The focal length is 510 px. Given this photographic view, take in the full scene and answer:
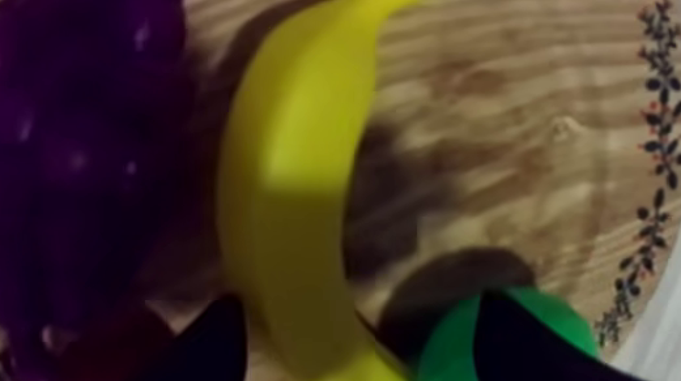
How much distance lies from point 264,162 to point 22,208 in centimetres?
5.9

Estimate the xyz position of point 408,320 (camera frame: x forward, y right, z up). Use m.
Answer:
(0.190, 0.026, -0.050)

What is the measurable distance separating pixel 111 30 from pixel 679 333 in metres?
0.327

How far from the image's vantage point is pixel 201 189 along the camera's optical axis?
5.97 inches

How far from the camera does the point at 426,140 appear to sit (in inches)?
6.42

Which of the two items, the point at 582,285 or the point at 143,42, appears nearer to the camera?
the point at 143,42

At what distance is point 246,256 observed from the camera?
0.449 ft

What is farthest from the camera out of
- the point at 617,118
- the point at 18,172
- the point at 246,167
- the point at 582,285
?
the point at 582,285

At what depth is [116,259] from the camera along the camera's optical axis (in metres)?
0.110

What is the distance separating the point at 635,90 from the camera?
16.5cm

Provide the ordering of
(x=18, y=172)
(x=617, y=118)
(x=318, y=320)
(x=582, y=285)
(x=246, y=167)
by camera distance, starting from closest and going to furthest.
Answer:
(x=18, y=172)
(x=246, y=167)
(x=318, y=320)
(x=617, y=118)
(x=582, y=285)

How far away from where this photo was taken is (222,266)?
0.164 meters

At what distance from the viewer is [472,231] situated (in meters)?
0.181

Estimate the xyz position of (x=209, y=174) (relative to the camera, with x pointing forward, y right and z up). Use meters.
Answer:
(0.150, -0.040, 0.005)

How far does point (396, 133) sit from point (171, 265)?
0.085 metres

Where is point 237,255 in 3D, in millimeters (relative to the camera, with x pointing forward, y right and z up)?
(142, -29, -18)

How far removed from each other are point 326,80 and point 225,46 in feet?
0.114

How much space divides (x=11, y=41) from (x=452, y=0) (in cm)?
12.1

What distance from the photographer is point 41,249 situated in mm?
95

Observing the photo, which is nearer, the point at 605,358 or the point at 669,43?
the point at 669,43

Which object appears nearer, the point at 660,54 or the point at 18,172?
the point at 18,172

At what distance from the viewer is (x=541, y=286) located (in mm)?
197

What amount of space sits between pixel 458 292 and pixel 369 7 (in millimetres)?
115
